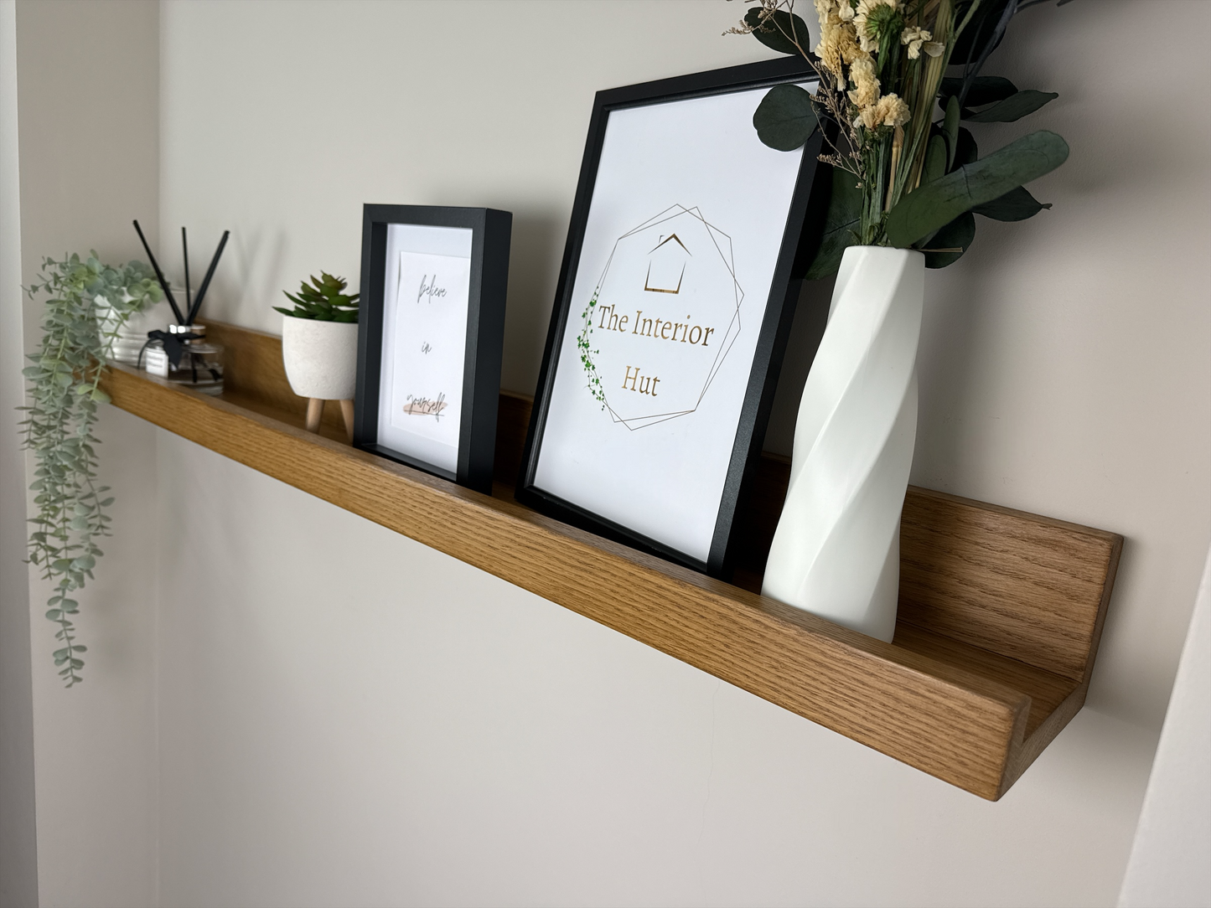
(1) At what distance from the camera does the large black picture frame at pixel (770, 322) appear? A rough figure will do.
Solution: 0.97 m.
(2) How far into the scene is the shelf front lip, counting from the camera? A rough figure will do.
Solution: 0.97 m.
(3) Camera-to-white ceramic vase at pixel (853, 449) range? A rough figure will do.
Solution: 0.88 m.
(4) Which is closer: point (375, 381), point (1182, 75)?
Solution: Point (1182, 75).
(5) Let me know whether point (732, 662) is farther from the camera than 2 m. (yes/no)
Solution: No.
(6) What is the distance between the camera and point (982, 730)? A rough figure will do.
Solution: 0.79 m.
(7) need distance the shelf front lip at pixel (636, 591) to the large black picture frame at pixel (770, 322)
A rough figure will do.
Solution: 0.25 m.
